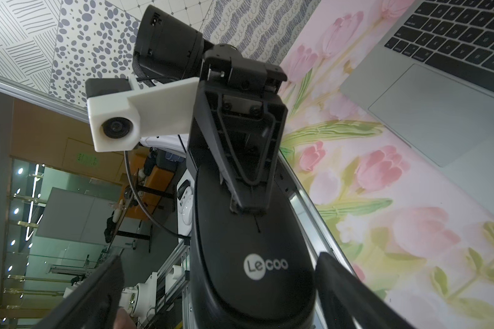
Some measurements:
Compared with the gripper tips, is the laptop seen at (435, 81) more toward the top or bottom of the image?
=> The laptop seen at (435, 81) is nearer the top of the image than the gripper tips.
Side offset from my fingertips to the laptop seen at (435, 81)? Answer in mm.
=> Measured left/right from the fingertips, the laptop seen at (435, 81) sits 305 mm right.
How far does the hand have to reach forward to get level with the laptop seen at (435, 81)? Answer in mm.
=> The along-axis distance from the fingertips to the laptop seen at (435, 81) works out to 241 mm.
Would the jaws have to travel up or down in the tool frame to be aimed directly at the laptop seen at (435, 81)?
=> For pointing at the laptop seen at (435, 81), the required vertical shift in the tool frame is up.
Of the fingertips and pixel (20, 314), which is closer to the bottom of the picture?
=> Pixel (20, 314) is closer to the bottom edge than the fingertips.
